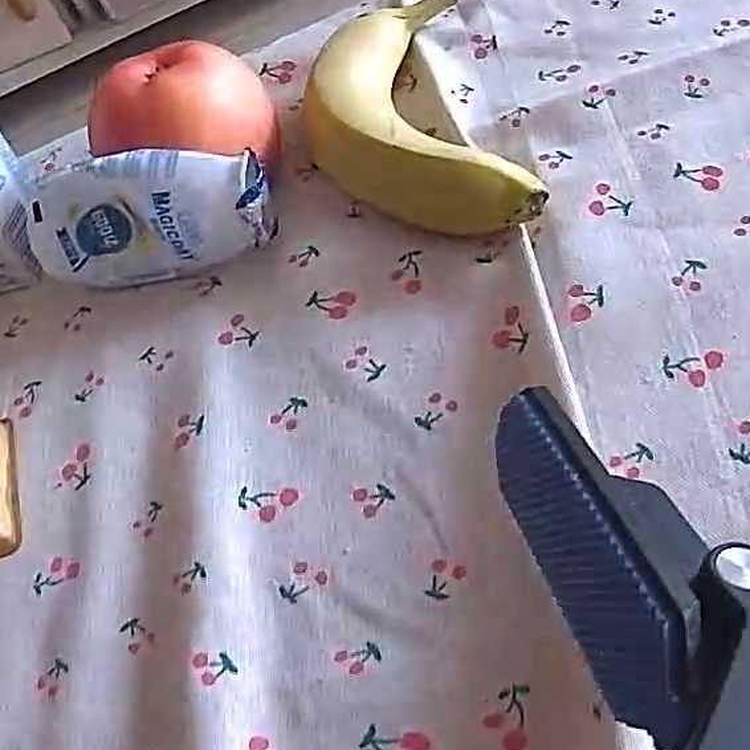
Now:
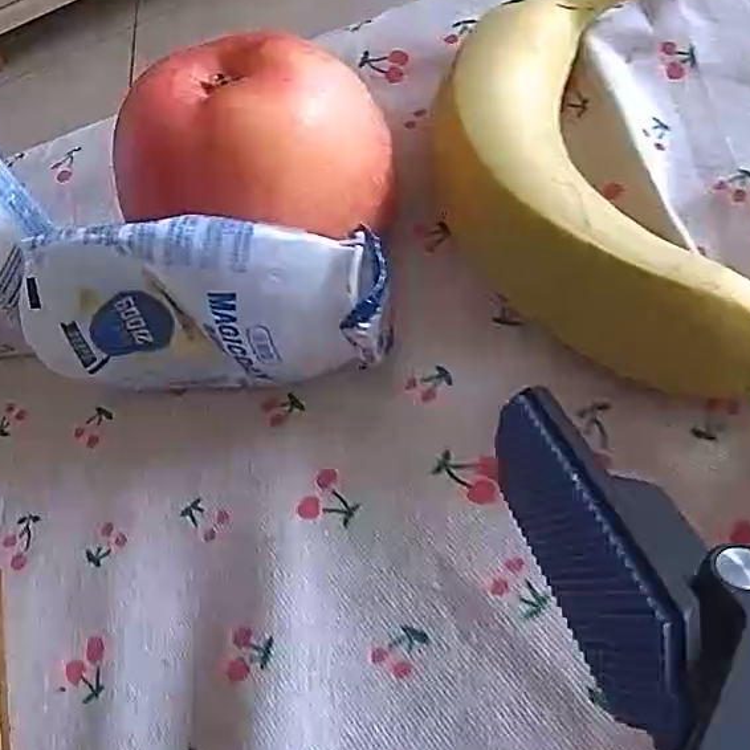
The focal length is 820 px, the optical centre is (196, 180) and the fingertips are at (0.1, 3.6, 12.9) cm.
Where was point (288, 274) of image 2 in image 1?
[201, 177]
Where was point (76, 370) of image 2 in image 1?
[65, 271]
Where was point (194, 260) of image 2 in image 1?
[142, 174]
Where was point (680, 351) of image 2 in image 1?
[460, 205]
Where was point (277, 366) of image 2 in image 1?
[200, 247]
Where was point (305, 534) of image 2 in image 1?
[224, 354]
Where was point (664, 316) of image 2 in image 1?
[446, 184]
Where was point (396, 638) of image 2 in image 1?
[286, 406]
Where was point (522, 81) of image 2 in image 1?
[362, 64]
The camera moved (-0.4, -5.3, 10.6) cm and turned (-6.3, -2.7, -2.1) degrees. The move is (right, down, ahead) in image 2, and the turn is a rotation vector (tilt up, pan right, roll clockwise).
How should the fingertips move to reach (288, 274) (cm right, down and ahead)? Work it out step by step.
Same point in image 1: (201, 177)
Lens distortion: small
Corrected for the turn = (201, 177) rotated by (6.3, 2.7, 2.1) degrees = (242, 87)
Disparity in y = 87 - 274 = -187 px
Pixels from centre = 87 - 180 = -93 px
Depth = (focal length * move down - pixels from centre * move ahead) / disparity = (820 * (-5.3) - (-93) * 10.6) / (-187) = (-4346 - (-985.8)) / (-187) = -3360.2 / (-187) = 18.0 cm
Right of the camera = (x - centre x) * depth / focal length = (288 - 196) * 18.0 / 820 = 2.0 cm
Down from the camera = (y - centre y) * depth / focal length = (274 - 180) * 18.0 / 820 = 2.1 cm
Offset = (right, down, depth) - fingertips = (2.0, 2.1, 18.0) - (0.1, 3.6, 12.9) = (1.9, -1.5, 5.1) cm
Between the fingers? no
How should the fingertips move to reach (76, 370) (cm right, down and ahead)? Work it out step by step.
Same point in image 1: (65, 271)
Lens distortion: small
Corrected for the turn = (65, 271) rotated by (6.3, 2.7, 2.1) degrees = (103, 176)
Disparity in y = 176 - 370 = -194 px
Pixels from centre = 176 - 180 = -4 px
Depth = (focal length * move down - pixels from centre * move ahead) / disparity = (820 * (-5.3) - (-4) * 10.6) / (-194) = (-4346 - (-42.4)) / (-194) = -4303.6 / (-194) = 22.2 cm
Right of the camera: about -3.3 cm
Down from the camera: about 5.3 cm
Offset = (right, down, depth) - fingertips = (-3.3, 5.3, 22.2) - (0.1, 3.6, 12.9) = (-3.4, 1.7, 9.3) cm
Between the fingers? no
